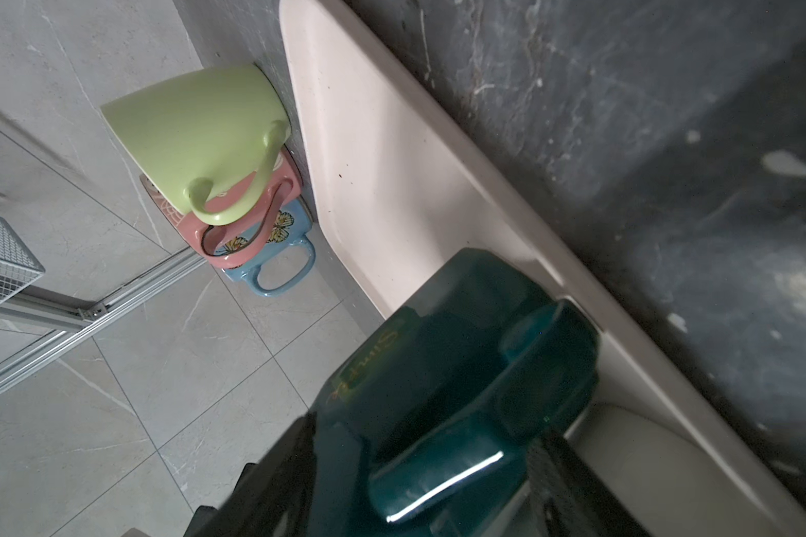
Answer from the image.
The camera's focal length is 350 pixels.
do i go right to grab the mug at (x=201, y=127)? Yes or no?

No

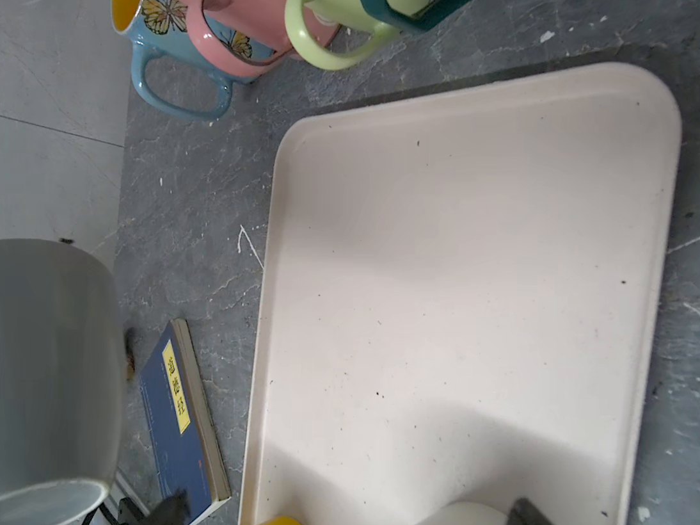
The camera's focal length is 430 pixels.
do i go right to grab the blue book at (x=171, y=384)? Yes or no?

No

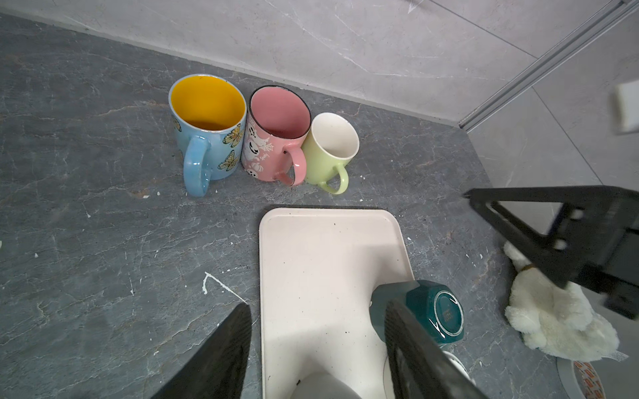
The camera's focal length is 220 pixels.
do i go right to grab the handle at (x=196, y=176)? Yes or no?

No

